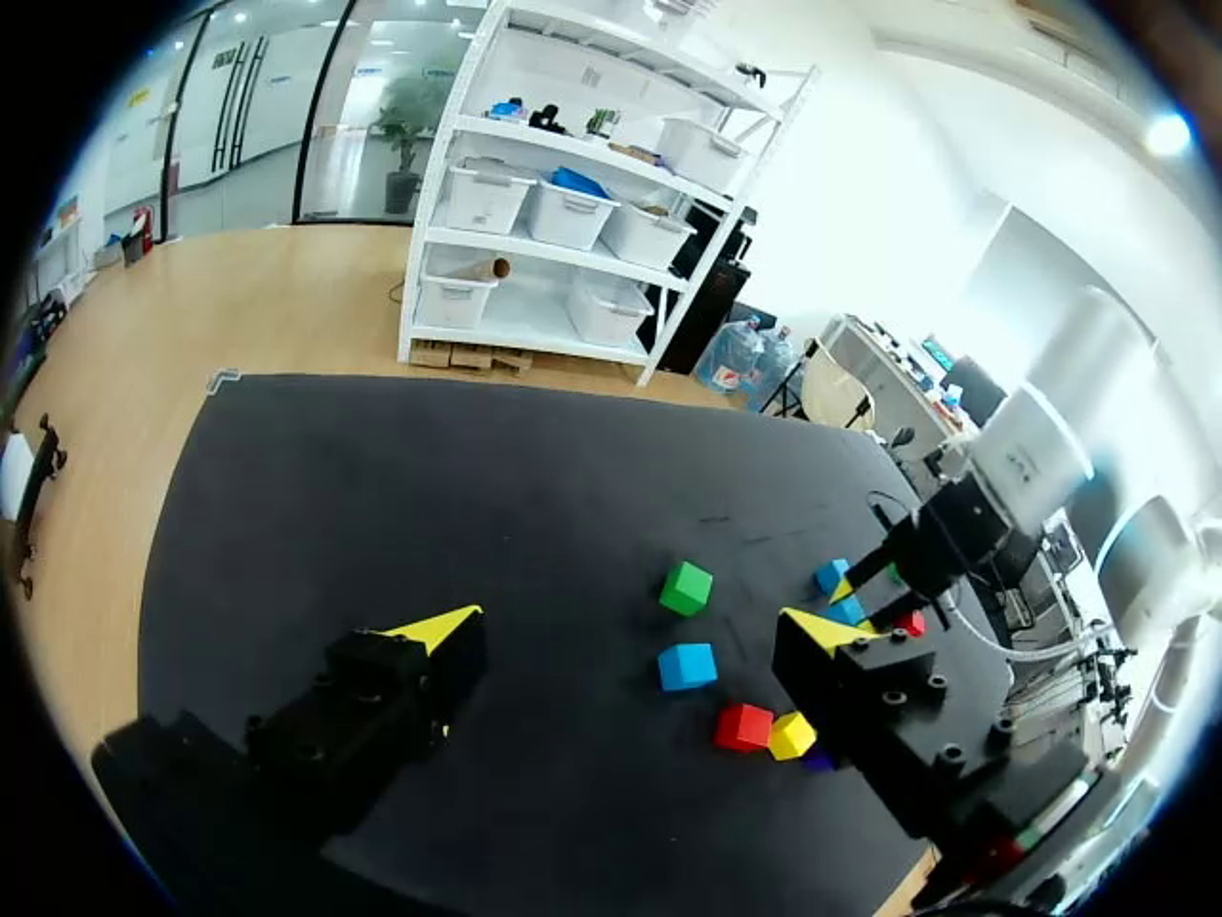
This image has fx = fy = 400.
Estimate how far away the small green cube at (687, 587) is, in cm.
32.8
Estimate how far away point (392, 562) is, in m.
0.245
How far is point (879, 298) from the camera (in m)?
2.522
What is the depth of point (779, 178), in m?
1.749
